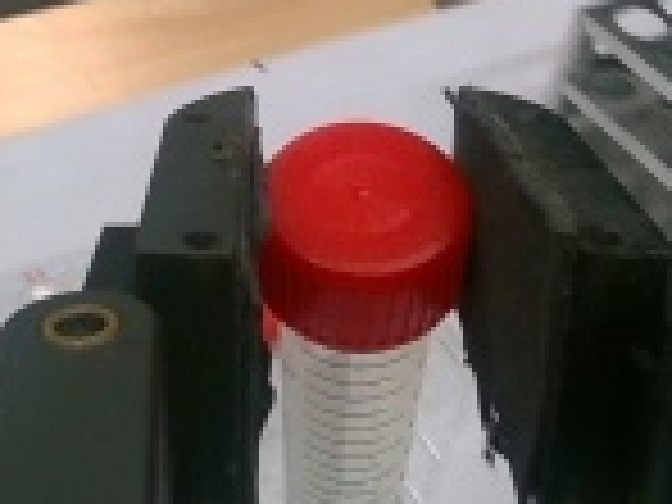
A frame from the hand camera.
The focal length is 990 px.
Which of the spot at [556, 338] or the spot at [115, 84] is the shorter distance from the camera? Reply in plain English.
Looks like the spot at [556, 338].
Which of the spot at [560, 183] or the spot at [469, 501] is the shorter distance from the camera? Reply in plain English.
Looks like the spot at [560, 183].
Which of the spot at [47, 229] or the spot at [601, 252] is the shorter distance from the camera? Reply in plain English.
Looks like the spot at [601, 252].
depth of the spot at [374, 24]
Round it. Reply in plain English.
That's 50cm.
